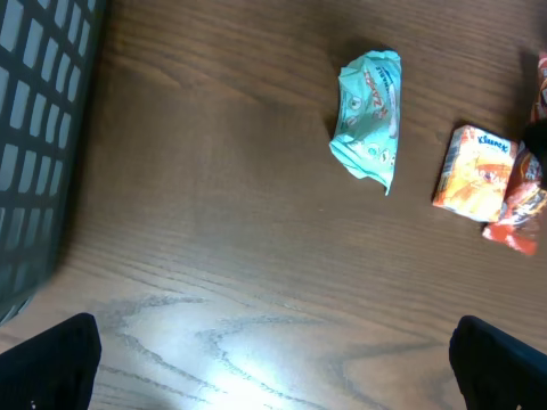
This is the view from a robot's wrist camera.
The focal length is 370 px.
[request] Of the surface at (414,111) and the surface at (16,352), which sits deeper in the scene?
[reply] The surface at (414,111).
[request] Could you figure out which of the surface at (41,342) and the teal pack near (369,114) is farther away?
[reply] The teal pack near (369,114).
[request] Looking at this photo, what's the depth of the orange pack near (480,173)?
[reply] 31.7 centimeters.
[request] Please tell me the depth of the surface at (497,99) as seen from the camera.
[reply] 35.3 centimeters.
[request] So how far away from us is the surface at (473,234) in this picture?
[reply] 34.7 centimeters.
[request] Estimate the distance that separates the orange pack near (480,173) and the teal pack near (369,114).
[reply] 11.0 centimeters.
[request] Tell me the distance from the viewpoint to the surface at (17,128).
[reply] 20.7 centimeters.
